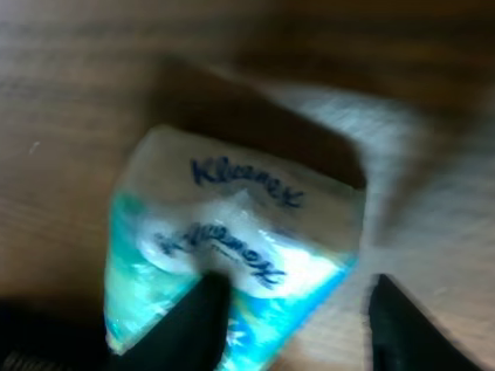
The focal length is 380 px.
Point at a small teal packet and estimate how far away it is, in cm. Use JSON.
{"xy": [222, 208], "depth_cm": 7.7}
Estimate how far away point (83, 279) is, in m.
0.150
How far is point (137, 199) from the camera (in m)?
0.082
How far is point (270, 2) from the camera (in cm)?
6.7
